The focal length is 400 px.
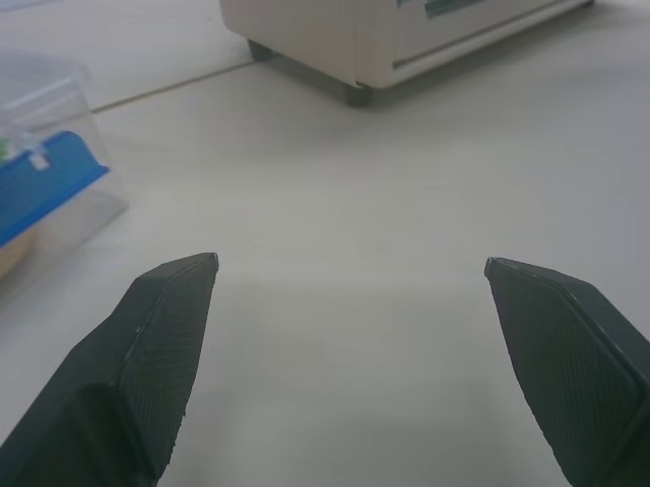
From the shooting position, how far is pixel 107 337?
0.062 meters

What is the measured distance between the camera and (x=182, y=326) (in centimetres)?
7.8

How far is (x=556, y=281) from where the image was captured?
0.249 ft

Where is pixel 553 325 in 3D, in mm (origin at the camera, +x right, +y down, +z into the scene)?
(42, 15, 73)

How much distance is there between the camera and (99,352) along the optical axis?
6.0 centimetres

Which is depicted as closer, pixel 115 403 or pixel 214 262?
pixel 115 403

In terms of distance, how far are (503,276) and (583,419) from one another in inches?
1.42

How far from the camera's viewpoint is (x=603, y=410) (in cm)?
6.0

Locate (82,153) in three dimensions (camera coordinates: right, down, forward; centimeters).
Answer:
(-9.2, -3.5, 15.1)

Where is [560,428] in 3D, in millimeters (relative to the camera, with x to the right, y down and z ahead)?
(42, 33, 70)

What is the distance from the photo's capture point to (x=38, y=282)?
0.516ft

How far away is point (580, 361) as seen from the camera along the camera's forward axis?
0.066m

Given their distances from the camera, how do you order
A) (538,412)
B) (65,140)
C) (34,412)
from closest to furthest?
(34,412) < (538,412) < (65,140)

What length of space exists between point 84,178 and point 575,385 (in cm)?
16.6

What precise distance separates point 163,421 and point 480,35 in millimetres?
268

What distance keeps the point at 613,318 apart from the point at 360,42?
18.8 cm

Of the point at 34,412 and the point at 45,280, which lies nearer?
the point at 34,412

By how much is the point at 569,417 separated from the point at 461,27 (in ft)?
0.747

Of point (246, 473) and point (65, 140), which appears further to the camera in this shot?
point (65, 140)

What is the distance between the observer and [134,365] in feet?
0.198

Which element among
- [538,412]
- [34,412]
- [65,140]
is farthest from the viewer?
[65,140]

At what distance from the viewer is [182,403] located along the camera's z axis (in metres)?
0.076
